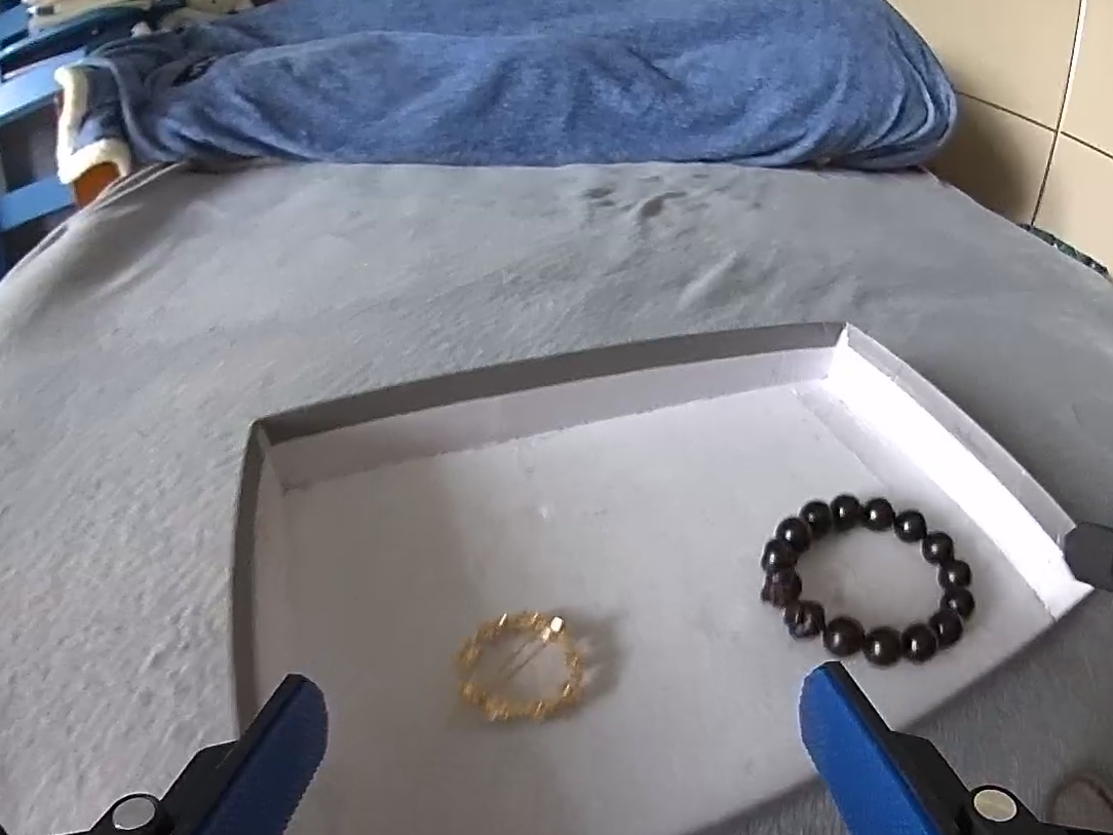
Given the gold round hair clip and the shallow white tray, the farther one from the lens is the shallow white tray.
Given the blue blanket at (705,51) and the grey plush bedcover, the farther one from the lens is the blue blanket.
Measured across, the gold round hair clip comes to 3.8 centimeters.
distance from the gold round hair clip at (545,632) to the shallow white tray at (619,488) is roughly 7.8 centimeters
